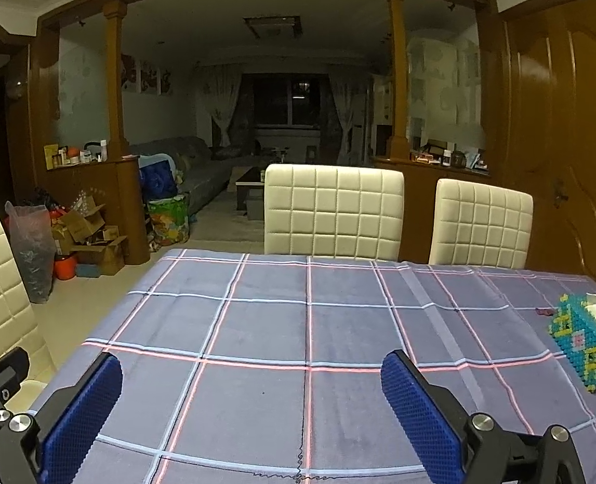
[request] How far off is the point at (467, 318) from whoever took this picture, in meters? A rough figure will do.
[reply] I'd estimate 0.55 meters.
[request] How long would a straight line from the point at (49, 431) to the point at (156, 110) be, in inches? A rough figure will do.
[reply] Best guess: 192 inches.
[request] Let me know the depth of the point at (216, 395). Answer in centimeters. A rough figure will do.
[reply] About 36 centimeters.
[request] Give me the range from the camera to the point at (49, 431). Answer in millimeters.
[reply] Its depth is about 57 millimeters.
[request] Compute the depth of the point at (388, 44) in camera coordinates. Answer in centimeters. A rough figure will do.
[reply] About 394 centimeters from the camera.
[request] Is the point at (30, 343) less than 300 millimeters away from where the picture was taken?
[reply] No
